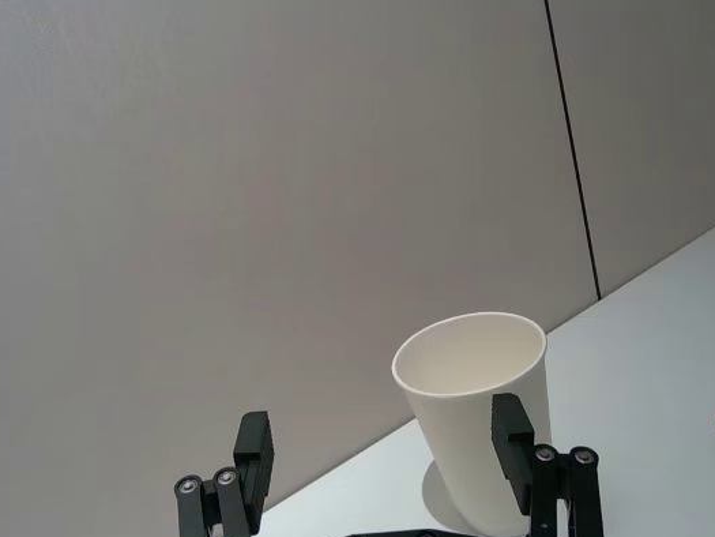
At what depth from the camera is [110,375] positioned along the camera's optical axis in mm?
332

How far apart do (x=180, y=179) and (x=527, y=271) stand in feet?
0.993

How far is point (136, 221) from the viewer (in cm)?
32.5

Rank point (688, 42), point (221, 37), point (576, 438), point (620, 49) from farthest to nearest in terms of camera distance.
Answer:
point (688, 42) > point (620, 49) > point (576, 438) > point (221, 37)

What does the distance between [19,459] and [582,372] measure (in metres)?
0.390

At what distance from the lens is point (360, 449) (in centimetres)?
42.6

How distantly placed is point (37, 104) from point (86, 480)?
0.226 meters

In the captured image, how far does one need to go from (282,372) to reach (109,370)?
0.371 ft

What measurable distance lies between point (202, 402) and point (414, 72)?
10.98 inches

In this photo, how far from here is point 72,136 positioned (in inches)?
11.91

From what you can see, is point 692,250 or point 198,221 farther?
point 692,250

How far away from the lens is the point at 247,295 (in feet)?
1.196

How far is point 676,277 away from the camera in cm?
51.4

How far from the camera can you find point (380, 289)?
1.347 feet

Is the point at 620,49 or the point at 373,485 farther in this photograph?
the point at 620,49

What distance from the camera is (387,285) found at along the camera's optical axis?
412 mm

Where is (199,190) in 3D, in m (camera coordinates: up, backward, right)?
(0.050, -0.339, -0.100)

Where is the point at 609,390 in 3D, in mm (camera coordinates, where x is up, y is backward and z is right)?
(-90, -398, 186)

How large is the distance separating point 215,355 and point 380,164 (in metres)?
0.178

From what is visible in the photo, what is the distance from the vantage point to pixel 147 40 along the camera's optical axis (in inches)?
12.27

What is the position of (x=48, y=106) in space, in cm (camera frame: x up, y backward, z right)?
(9.0, -29.5, -17.3)

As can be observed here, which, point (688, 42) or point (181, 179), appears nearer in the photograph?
point (181, 179)

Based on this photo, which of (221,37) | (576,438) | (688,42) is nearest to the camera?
(221,37)
